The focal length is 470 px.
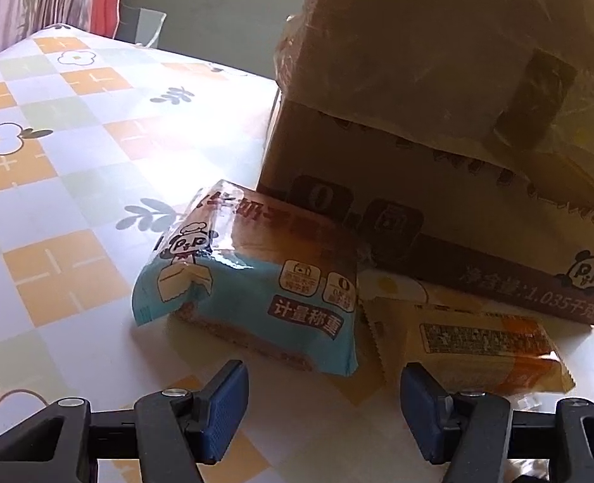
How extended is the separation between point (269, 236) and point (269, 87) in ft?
0.992

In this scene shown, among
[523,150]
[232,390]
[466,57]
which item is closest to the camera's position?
[232,390]

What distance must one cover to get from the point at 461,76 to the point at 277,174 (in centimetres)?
11.1

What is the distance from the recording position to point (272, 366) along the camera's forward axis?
8.74 inches

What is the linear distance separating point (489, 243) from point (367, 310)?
0.088 m

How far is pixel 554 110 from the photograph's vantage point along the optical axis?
0.213 m

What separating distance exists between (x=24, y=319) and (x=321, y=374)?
14.8cm

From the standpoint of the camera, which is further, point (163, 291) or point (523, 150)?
point (523, 150)

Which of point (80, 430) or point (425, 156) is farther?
point (425, 156)

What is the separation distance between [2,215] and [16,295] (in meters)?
0.063

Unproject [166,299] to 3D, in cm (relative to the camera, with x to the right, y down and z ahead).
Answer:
(-5.8, 2.5, 20.5)

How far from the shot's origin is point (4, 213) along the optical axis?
0.792 feet

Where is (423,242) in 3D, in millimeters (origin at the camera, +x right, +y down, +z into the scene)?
(76, 0, 277)

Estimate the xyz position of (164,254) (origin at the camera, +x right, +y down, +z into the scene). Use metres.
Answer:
(-0.060, 0.006, 0.209)

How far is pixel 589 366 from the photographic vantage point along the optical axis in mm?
290

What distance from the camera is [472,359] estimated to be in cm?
21.9

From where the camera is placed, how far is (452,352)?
21.9 centimetres

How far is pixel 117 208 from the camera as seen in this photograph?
10.79 inches

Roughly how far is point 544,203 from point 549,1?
11.9cm

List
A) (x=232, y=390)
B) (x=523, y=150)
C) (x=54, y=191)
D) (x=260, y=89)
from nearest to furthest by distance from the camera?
1. (x=232, y=390)
2. (x=523, y=150)
3. (x=54, y=191)
4. (x=260, y=89)

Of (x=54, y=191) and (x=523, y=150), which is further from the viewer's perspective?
(x=54, y=191)

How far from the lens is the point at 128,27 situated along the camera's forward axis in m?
1.016

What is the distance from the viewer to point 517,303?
1.005ft
